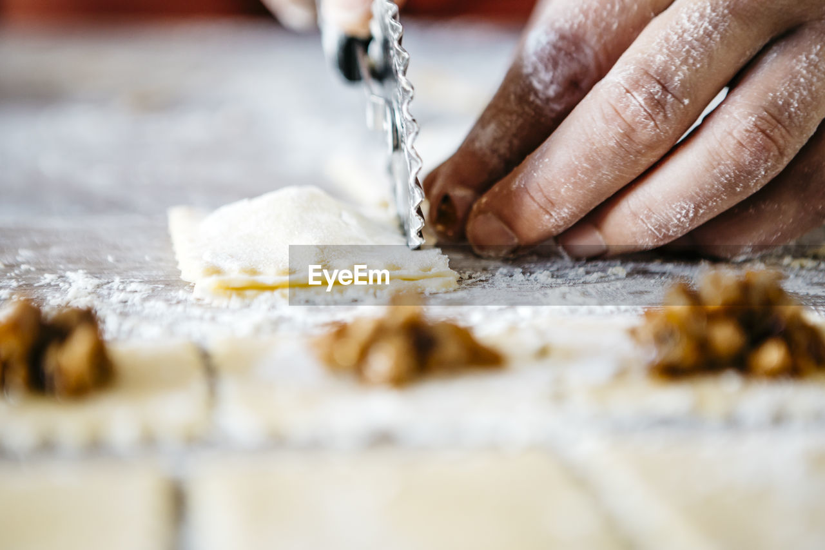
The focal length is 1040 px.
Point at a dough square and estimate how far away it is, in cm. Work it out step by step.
Pixel: (368, 411)
Opposite edges: (215, 391), (552, 414)
Size in pixels = sqrt((552 - 215)^2 + (414 - 391)^2) = 338 px
Real size: about 6.0 cm
Depth = focal length * real size / size in pixels = 1040 * 6.0 / 338 = 18.5 cm
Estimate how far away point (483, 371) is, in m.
0.20
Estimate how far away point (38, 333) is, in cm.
18.5
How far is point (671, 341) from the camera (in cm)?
19.2
